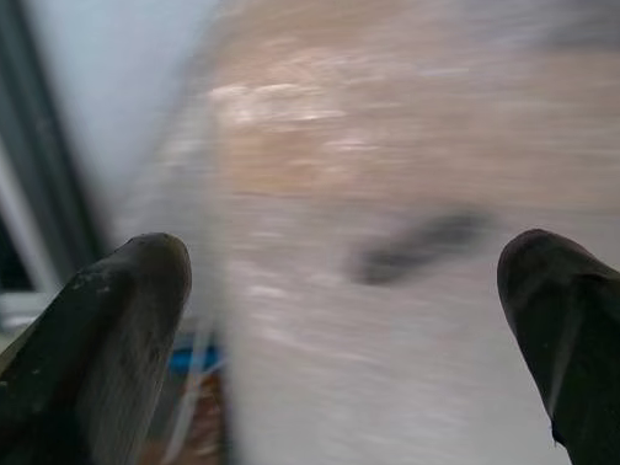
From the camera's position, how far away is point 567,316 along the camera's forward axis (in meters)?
0.076

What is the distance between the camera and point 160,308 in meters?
0.083

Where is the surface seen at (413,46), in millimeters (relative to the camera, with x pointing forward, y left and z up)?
(164, -34, 61)

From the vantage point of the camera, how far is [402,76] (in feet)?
0.545

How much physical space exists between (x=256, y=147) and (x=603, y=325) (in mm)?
134

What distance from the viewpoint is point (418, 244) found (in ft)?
0.631

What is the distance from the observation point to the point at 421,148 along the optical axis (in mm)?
174

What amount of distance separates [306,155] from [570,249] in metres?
0.108

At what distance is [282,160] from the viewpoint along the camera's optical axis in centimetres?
18.2

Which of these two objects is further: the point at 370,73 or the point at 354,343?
the point at 354,343

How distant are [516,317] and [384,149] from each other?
9.4 cm

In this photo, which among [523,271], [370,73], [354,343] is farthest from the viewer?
[354,343]

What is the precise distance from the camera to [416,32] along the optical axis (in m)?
0.163

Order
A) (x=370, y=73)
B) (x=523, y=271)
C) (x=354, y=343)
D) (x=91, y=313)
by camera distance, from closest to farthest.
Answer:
1. (x=91, y=313)
2. (x=523, y=271)
3. (x=370, y=73)
4. (x=354, y=343)

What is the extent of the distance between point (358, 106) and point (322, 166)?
25mm

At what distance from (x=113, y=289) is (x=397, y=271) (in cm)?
14.3

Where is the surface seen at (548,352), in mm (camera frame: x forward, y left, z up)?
(83, -40, -20)

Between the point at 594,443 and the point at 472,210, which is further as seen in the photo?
the point at 472,210

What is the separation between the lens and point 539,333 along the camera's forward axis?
85mm

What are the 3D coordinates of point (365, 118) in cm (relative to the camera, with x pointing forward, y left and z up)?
(17.1, -1.9, 3.9)

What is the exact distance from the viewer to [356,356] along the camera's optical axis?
22.4 centimetres

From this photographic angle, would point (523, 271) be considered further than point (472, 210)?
No
